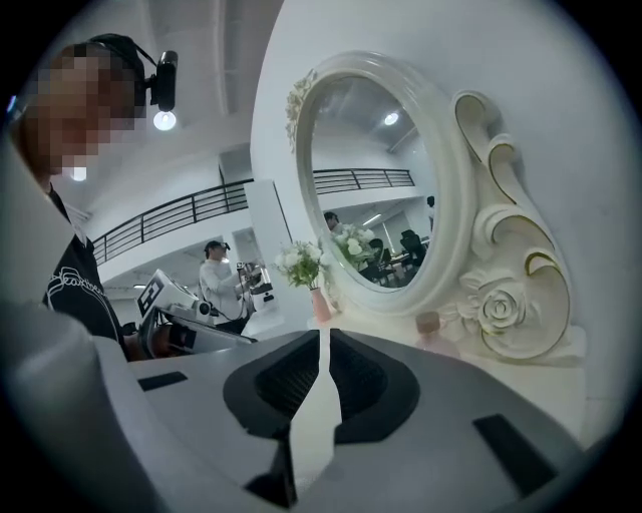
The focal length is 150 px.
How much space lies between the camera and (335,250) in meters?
0.544

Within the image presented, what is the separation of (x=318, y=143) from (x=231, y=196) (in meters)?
3.816

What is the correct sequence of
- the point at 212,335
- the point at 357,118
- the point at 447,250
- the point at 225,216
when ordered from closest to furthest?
1. the point at 212,335
2. the point at 447,250
3. the point at 357,118
4. the point at 225,216

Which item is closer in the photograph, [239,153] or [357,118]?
[357,118]

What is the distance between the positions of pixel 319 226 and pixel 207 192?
412.5 centimetres

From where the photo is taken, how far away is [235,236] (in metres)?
3.178

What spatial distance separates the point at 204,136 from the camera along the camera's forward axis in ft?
9.395

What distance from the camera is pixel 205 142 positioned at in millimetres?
3002

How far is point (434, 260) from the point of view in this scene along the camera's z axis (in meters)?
0.178

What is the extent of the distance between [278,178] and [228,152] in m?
4.239

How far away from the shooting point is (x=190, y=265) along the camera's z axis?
3.425 metres

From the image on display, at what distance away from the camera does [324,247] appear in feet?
1.786

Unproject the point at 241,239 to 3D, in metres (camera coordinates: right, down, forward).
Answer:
(-1.915, -0.409, 3.380)

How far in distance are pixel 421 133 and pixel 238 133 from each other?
205.81 inches

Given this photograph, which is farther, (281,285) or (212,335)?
(281,285)

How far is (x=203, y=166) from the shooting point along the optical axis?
3238mm

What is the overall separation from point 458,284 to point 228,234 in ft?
11.915

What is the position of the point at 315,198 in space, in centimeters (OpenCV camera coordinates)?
(-2.2, -22.9, 57.3)

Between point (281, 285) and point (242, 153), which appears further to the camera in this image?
point (242, 153)

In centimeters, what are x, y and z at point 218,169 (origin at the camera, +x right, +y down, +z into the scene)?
(-284.9, -241.8, 338.4)

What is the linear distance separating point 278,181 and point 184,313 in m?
1.140

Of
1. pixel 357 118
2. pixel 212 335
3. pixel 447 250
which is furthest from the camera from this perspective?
pixel 357 118

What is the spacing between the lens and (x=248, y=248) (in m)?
3.429
